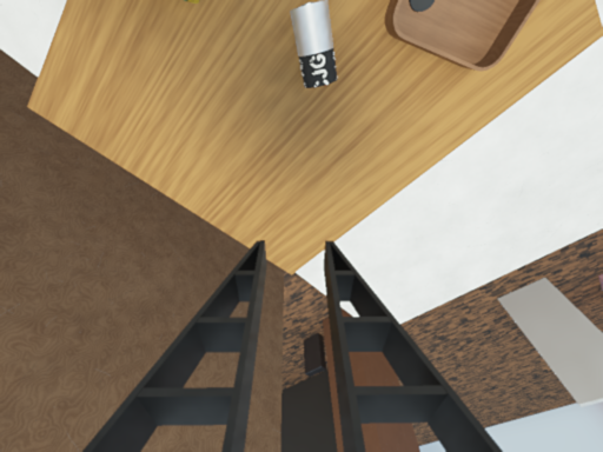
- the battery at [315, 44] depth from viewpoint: 23.3 cm
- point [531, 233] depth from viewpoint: 41.5 cm
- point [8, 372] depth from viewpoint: 33.9 cm
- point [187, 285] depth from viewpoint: 62.3 cm
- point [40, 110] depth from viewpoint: 28.6 cm
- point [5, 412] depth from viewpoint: 31.9 cm
